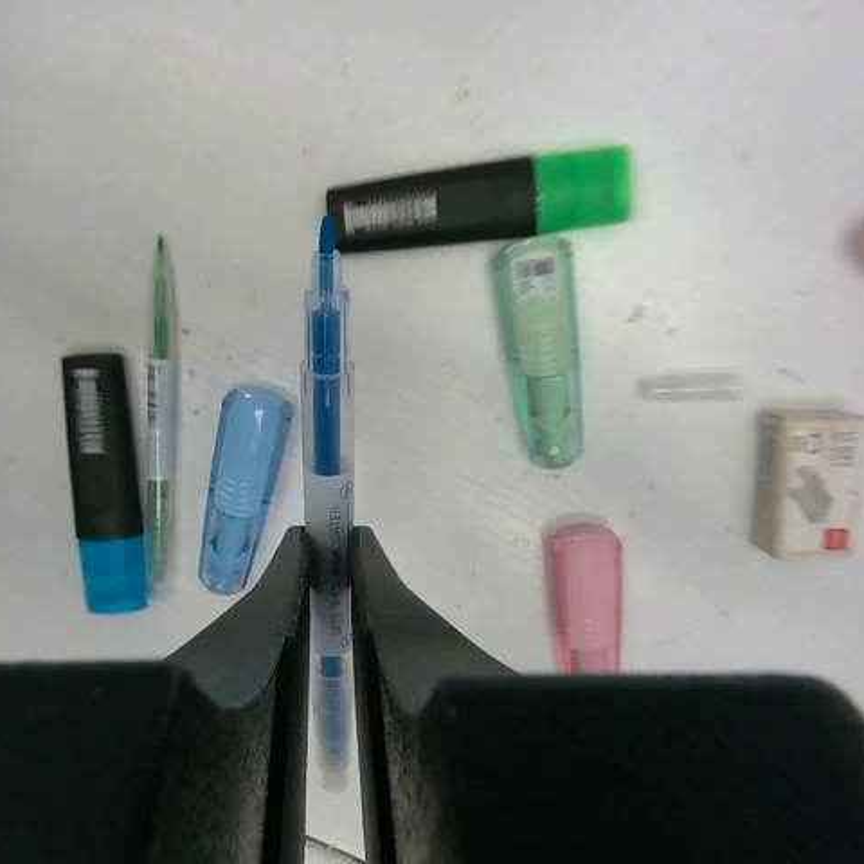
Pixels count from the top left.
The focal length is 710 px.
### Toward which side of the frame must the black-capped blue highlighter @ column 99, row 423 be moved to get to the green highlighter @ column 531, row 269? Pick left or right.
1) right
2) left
1) right

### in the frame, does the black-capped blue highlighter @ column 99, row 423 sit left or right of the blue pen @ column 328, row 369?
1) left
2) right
1) left

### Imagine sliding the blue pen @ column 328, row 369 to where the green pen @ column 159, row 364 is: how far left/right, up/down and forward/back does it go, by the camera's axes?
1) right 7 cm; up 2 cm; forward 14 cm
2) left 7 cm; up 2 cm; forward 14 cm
2) left 7 cm; up 2 cm; forward 14 cm

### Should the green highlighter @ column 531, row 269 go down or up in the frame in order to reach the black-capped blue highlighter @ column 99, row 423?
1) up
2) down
2) down

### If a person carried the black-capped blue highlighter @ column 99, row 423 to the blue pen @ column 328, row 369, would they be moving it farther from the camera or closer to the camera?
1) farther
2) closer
2) closer

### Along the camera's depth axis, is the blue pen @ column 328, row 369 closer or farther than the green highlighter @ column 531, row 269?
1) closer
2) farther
1) closer

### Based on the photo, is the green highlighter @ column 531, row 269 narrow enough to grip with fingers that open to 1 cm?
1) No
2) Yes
1) No

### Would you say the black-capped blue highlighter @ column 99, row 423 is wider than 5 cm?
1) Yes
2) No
2) No

